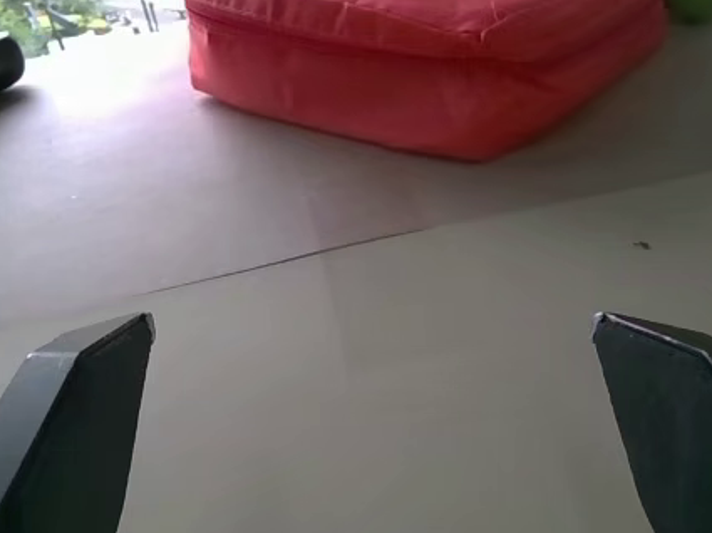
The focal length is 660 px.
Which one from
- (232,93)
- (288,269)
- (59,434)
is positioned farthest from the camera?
(232,93)

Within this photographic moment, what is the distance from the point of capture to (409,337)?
7.41 inches

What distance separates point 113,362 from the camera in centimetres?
8.3

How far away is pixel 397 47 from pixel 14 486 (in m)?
0.243

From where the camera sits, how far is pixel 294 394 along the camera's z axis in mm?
175

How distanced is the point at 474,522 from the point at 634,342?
0.063m

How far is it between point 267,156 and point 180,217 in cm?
5.4

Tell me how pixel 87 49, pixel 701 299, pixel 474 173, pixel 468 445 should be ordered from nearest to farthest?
pixel 468 445 → pixel 701 299 → pixel 474 173 → pixel 87 49

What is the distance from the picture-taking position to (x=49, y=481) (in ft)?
0.209

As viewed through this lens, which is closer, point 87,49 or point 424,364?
point 424,364

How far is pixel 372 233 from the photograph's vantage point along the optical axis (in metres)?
0.235

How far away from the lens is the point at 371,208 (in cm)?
25.0

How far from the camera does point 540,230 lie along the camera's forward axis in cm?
22.6

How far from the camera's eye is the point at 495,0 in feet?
0.904

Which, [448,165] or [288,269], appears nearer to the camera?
[288,269]

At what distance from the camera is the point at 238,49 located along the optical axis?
0.335m

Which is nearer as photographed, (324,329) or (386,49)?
(324,329)

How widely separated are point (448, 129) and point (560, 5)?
6.6 cm

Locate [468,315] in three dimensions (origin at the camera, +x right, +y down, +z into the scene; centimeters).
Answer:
(3.2, 1.4, 19.3)

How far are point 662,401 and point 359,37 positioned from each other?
0.747 feet

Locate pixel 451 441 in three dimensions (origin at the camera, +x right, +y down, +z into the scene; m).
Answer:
(0.023, 0.042, 0.156)

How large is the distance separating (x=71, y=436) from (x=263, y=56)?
28.1cm

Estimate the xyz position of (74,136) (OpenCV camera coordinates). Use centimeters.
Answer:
(-15.1, -7.0, 34.9)
